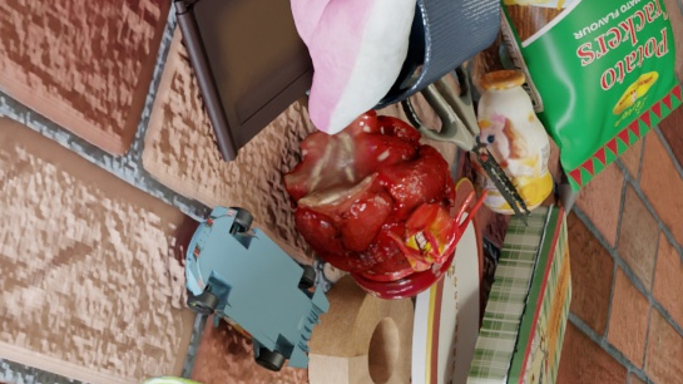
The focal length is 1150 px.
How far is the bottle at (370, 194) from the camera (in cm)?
67.0
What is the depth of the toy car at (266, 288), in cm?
60.7
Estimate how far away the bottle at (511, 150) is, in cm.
90.3
